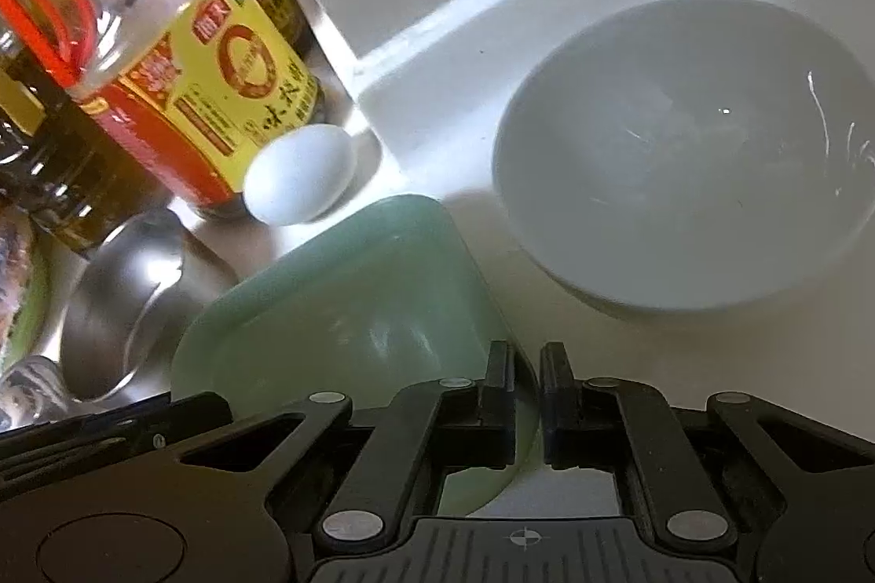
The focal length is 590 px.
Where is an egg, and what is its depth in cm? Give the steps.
Pixel: (305, 170)
Edges: (280, 136), (319, 214)
Size in pixels = sqrt((319 - 280)^2 + (214 - 136)^2) = 87 px
Actual size ≈ 4.4 cm
Depth = focal length * actual size / size in pixels = 590 * 4.4 / 87 = 29.8 cm
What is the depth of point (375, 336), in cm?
19.9
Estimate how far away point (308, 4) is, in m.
0.33
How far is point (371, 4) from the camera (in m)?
0.25
